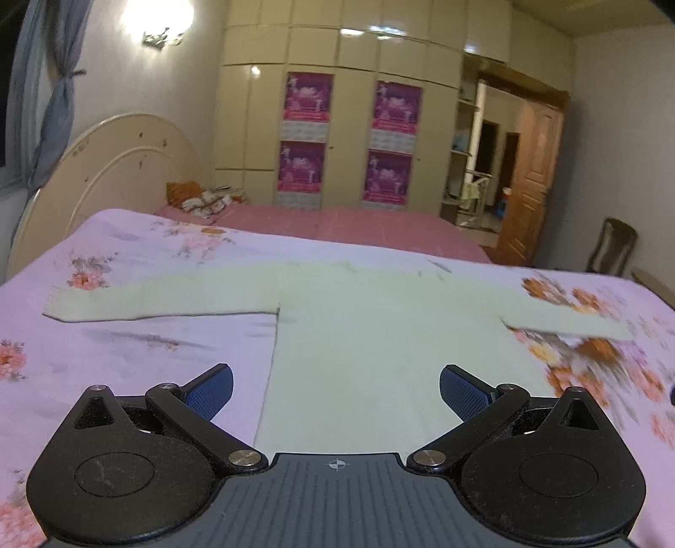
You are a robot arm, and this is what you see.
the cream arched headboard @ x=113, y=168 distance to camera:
1.12 metres
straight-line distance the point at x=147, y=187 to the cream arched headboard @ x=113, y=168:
0.34 metres
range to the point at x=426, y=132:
2.42 metres
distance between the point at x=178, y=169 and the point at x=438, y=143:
2.12 metres
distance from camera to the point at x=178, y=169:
1.79 metres
